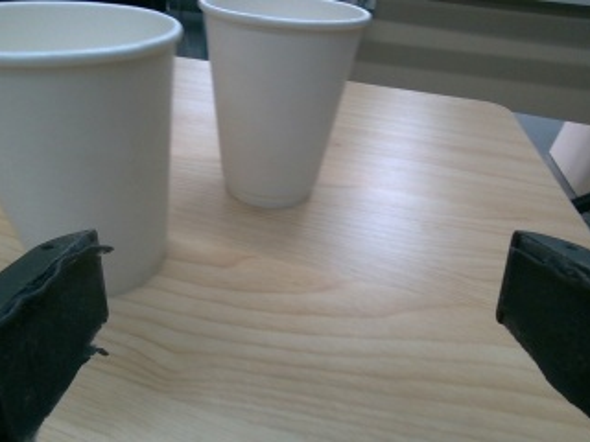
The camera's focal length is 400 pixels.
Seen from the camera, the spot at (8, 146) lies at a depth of 121 mm.
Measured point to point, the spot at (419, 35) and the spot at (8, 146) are 1557 mm apart.
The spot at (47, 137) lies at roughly 120 mm from the camera.
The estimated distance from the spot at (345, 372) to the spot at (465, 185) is 197 mm.
